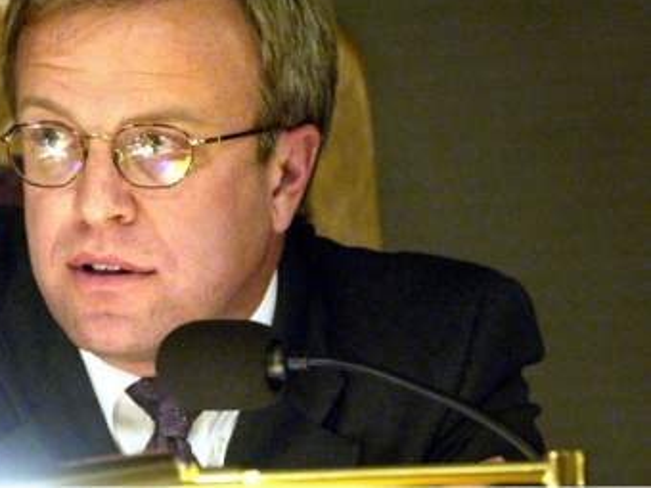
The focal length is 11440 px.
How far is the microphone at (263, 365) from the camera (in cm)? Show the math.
Edge pixels: (173, 430), (539, 452)
Real size across the view: about 21.9 cm
Apparent size = sqrt((539 - 173)^2 + (452 - 430)^2) = 367 px
Depth = focal length * real size / apparent size = 11440 * 21.9 / 367 = 682.7 cm
